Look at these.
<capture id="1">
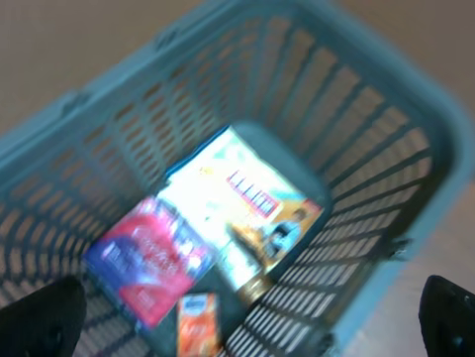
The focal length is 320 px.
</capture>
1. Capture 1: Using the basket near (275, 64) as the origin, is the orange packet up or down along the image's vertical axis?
down
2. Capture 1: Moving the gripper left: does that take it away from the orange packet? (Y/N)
N
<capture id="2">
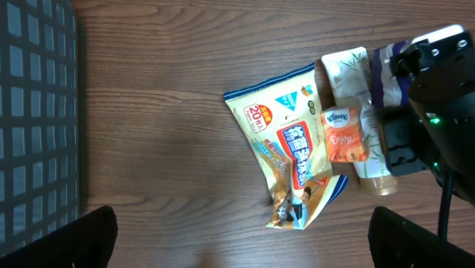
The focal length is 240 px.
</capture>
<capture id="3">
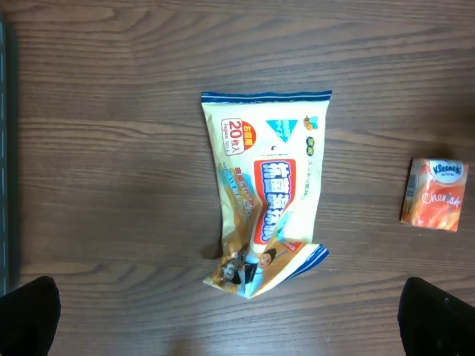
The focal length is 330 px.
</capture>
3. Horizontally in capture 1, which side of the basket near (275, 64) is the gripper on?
left
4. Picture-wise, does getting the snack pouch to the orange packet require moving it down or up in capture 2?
down
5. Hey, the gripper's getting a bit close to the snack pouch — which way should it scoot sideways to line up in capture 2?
right
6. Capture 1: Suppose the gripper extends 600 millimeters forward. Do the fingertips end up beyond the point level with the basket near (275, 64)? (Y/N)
Y
